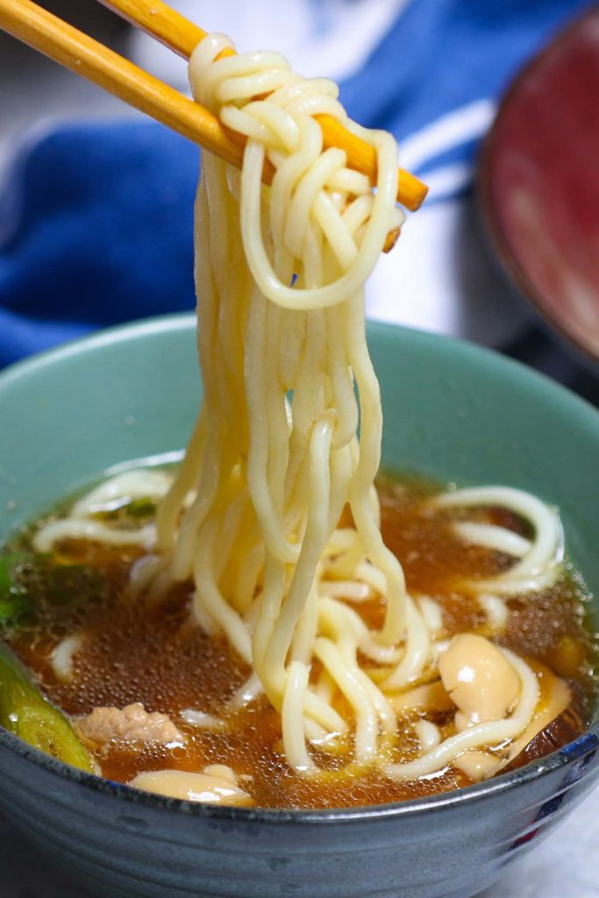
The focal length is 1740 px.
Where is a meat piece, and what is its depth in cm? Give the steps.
Pixel: (127, 725)
Opposite edges: (75, 723), (179, 730)
Apparent size = sqrt((179 - 75)**2 + (730 - 723)**2) = 104 px
Physical size ~ 2.2 cm
Distance = focal length * physical size / apparent size = 1740 * 2.2 / 104 = 36.8 cm
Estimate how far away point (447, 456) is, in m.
0.47
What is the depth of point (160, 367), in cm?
46.1
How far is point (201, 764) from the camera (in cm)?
36.8
